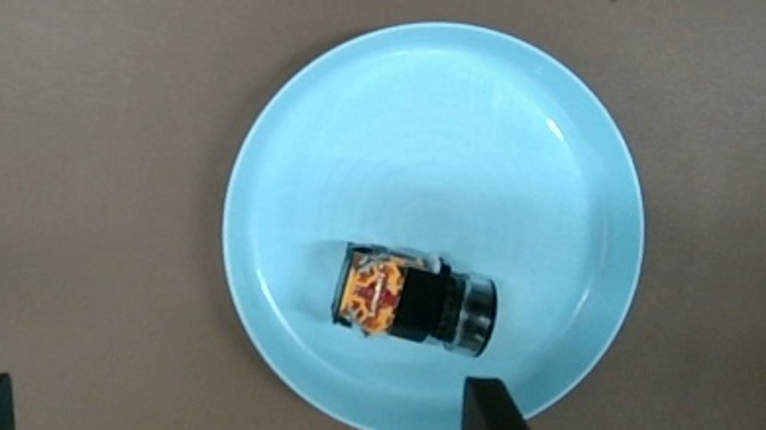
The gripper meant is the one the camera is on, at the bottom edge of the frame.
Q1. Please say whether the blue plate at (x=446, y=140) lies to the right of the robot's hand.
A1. yep

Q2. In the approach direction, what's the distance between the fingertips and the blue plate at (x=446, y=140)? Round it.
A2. 19 cm

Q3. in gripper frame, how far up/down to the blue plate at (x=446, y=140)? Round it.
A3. up: 4 cm

